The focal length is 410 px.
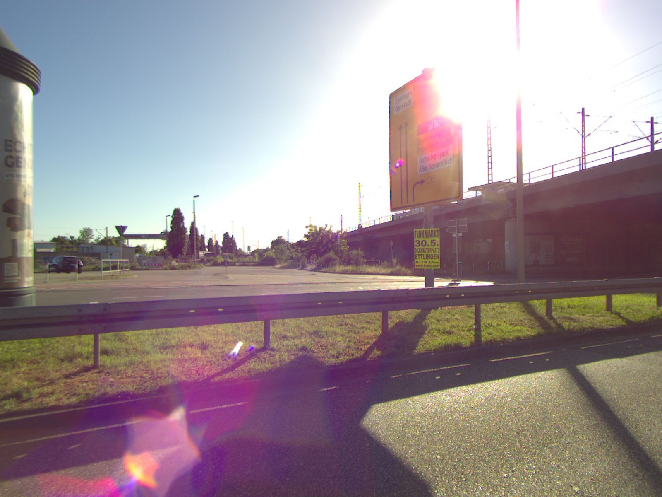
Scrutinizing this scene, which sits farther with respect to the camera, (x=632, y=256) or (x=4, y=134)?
(x=632, y=256)

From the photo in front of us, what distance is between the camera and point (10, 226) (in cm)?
674

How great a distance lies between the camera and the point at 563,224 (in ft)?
125

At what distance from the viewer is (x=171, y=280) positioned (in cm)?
1838

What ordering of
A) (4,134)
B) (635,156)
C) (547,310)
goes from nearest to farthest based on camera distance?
(4,134) < (547,310) < (635,156)

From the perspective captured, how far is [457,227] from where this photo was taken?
24955mm

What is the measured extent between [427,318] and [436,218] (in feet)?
151

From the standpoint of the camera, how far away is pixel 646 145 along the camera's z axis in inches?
894

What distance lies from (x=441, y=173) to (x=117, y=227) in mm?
24878

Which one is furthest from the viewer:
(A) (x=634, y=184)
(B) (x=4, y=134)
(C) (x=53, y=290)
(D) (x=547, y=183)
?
(D) (x=547, y=183)

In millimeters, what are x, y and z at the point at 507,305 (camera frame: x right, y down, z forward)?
(3966, 1227, 9277)

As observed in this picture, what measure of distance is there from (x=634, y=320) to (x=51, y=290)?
1532cm

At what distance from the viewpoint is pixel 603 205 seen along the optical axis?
111 feet

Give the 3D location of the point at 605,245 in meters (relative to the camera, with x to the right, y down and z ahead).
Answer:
(26.54, -0.27, 40.06)

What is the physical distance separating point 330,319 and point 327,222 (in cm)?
5648

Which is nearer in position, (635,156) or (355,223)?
(635,156)

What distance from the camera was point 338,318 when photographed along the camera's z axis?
7293 millimetres

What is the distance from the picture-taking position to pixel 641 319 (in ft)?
25.6

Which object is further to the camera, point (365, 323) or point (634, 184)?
point (634, 184)

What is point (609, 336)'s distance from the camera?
22.5 ft

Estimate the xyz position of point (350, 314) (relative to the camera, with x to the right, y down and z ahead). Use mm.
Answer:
(356, 1178, 7629)

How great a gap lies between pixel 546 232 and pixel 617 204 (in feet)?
18.8

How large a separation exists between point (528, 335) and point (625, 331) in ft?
6.34
